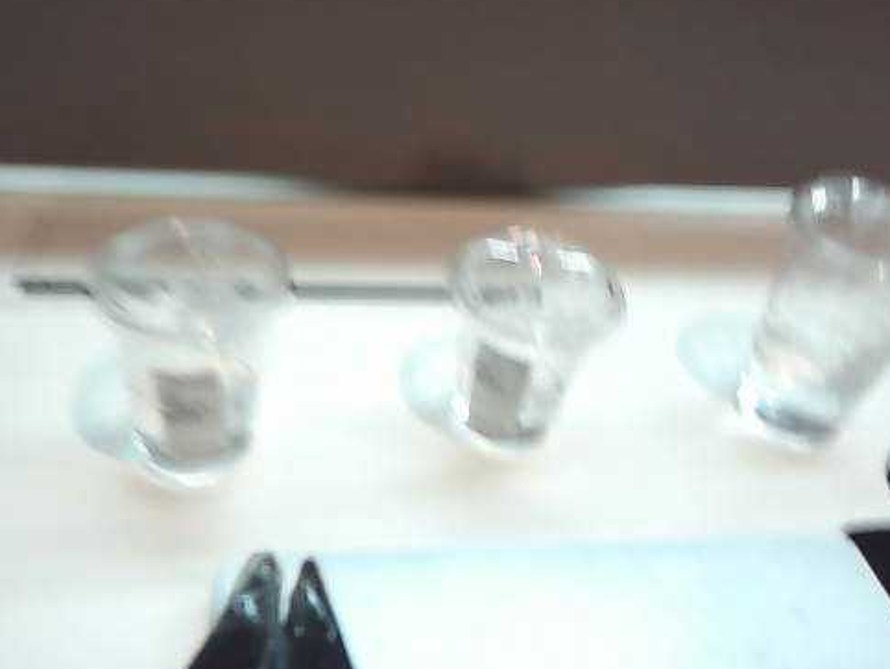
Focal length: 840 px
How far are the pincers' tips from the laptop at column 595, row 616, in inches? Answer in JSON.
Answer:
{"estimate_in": 13.7}
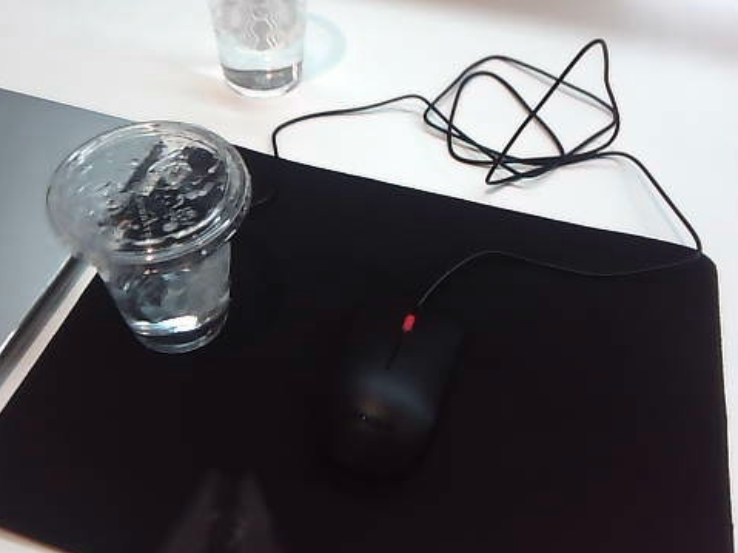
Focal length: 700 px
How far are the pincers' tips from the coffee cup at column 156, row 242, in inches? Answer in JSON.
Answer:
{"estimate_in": 9.1}
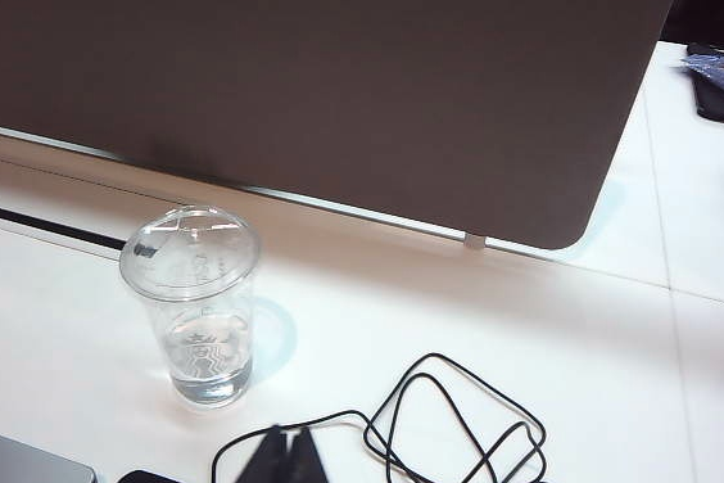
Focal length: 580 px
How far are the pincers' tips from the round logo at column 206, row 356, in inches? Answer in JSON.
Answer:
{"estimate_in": 13.9}
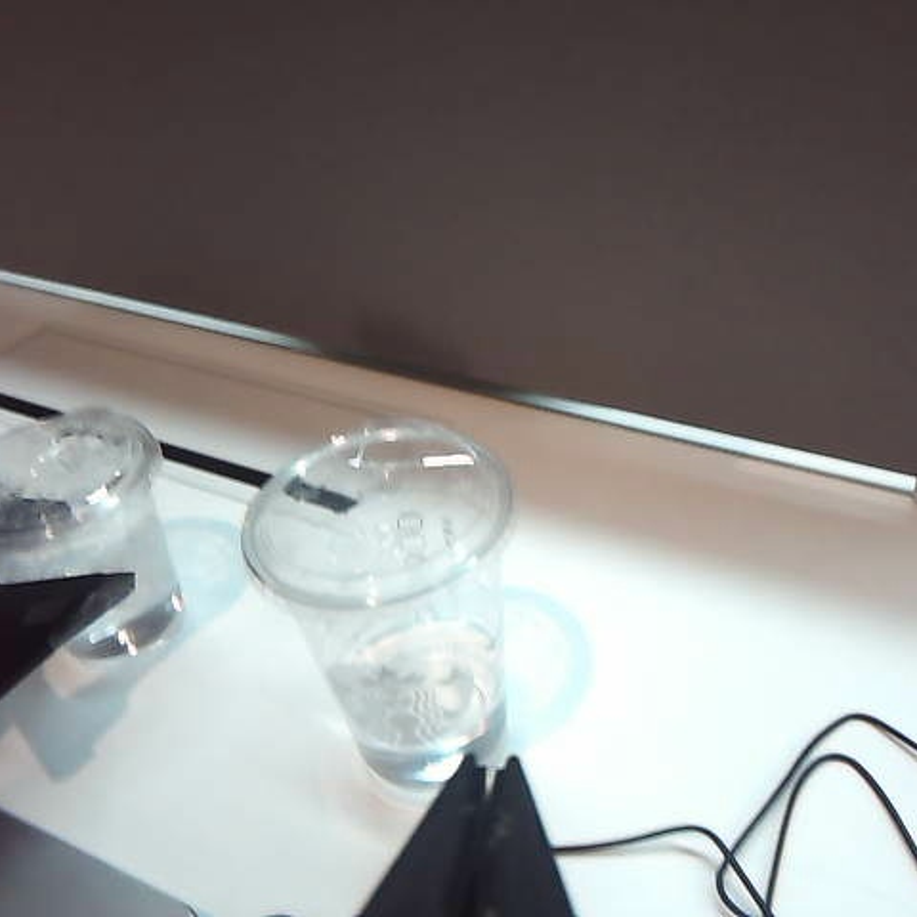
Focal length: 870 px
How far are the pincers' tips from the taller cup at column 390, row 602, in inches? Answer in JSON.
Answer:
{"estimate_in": 7.7}
